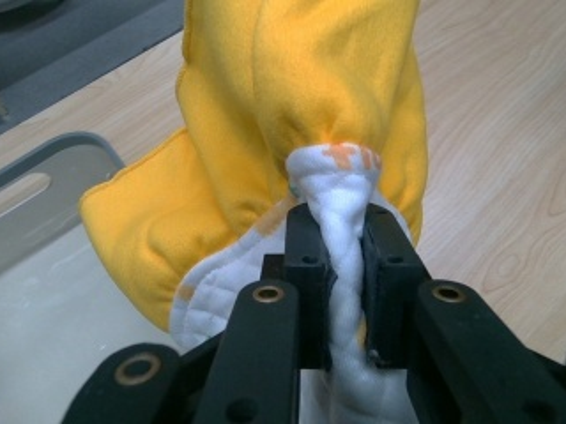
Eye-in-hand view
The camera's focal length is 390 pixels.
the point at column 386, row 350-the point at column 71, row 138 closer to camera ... The point at column 386, row 350
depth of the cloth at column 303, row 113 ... 8.7 centimetres
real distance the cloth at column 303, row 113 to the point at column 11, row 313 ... 35.6 centimetres
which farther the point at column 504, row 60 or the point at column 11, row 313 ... The point at column 504, row 60
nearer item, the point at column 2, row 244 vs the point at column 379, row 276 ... The point at column 379, row 276
